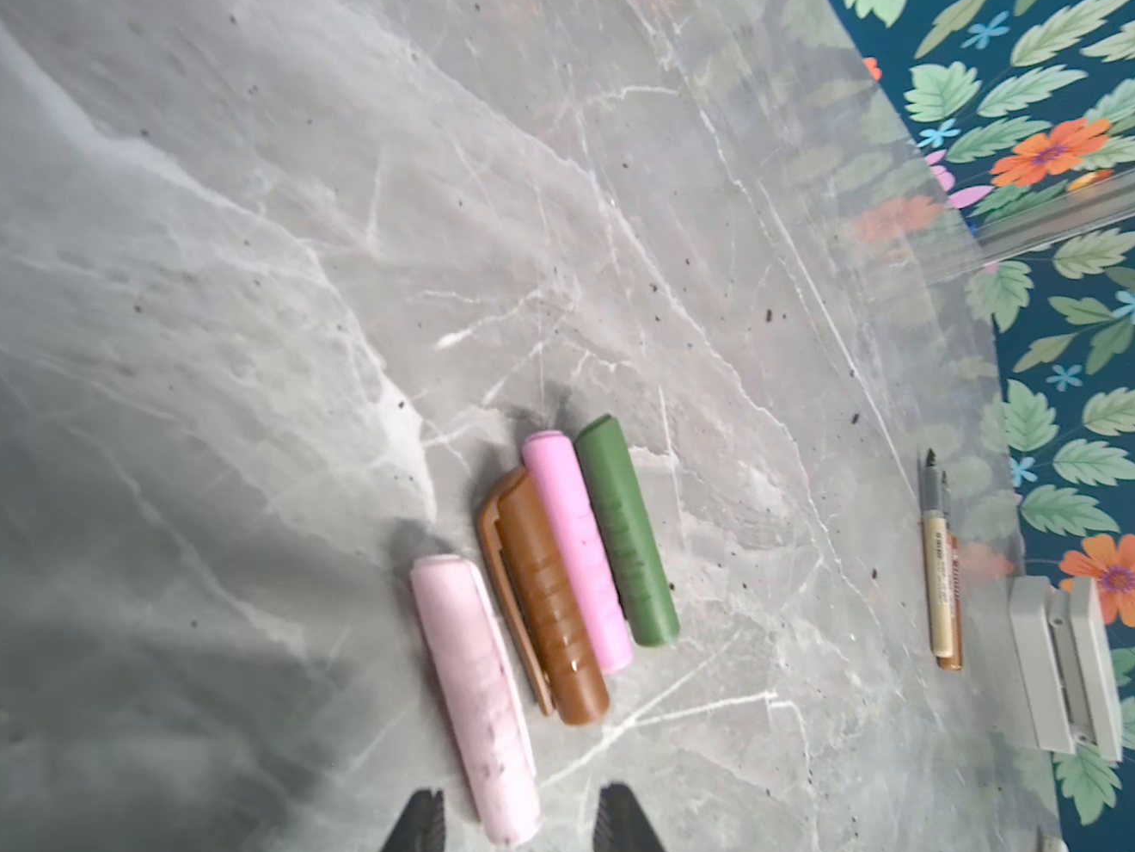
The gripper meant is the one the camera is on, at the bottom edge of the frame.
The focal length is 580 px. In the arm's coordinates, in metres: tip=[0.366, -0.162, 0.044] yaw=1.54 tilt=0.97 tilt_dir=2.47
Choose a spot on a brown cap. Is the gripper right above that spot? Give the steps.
Brown cap: at (551, 603)
Spot straight below the gripper: (416, 791)
Gap right in the image ~ 0.026 m
Gap up in the image ~ 0.036 m
Image right, in the arm's axes = (cos(yaw), sin(yaw)) = (cos(1.54), sin(1.54)) = (0.031, 1.000)
Image up, in the arm's axes = (-sin(yaw), cos(yaw)) = (-1.000, 0.031)
Move = gap right * image right + gap up * image up = 0.026 * (0.031, 1.000) + 0.036 * (-1.000, 0.031) = (-0.035, 0.027) m
Target = tip + move = (0.366, -0.162) + (-0.035, 0.027) = (0.331, -0.135) m
Distance to move = sqrt((-0.035)**2 + 0.027**2) = 0.044 m
Lined up (within 0.02 m)? 0.044 >= 0.02, so no
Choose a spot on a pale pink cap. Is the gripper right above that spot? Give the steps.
Pale pink cap: at (474, 692)
Spot straight below the gripper: (416, 791)
Gap right in the image ~ 0.004 m
Gap up in the image ~ 0.018 m
Image right, in the arm's axes = (cos(yaw), sin(yaw)) = (cos(1.54), sin(1.54)) = (0.031, 1.000)
Image up, in the arm's axes = (-sin(yaw), cos(yaw)) = (-1.000, 0.031)
Move = gap right * image right + gap up * image up = 0.004 * (0.031, 1.000) + 0.018 * (-1.000, 0.031) = (-0.018, 0.005) m
Target = tip + move = (0.366, -0.162) + (-0.018, 0.005) = (0.348, -0.157) m
Distance to move = sqrt((-0.018)**2 + 0.005**2) = 0.019 m
Lined up (within 0.02 m)? 0.019 < 0.02, so yes
